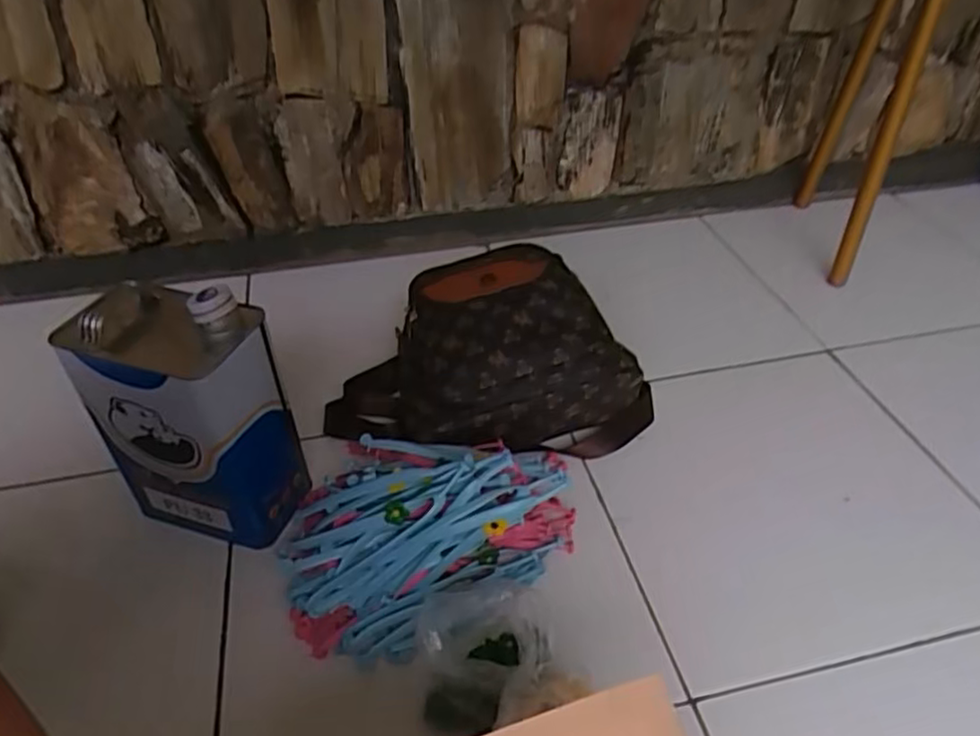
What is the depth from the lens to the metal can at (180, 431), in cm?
67.5
